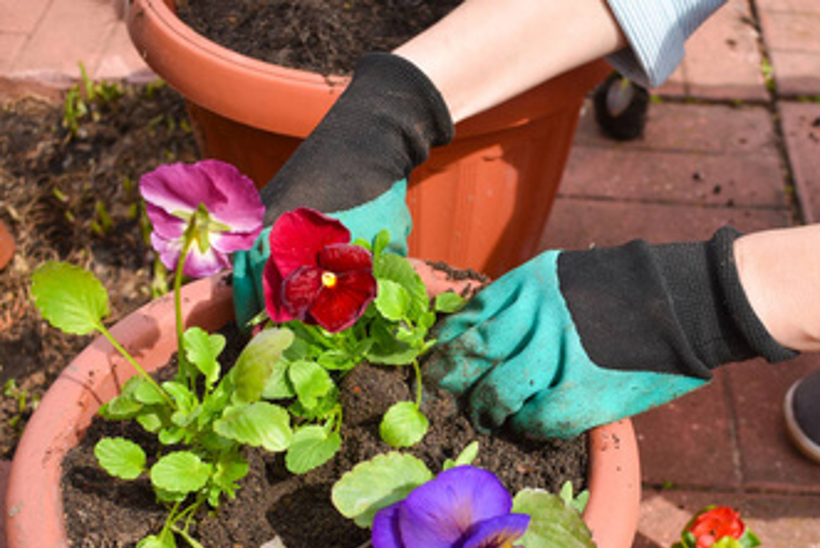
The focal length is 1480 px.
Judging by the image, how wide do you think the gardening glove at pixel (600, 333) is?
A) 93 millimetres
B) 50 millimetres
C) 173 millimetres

A

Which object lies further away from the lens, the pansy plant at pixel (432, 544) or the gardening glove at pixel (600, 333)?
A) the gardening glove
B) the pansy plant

A

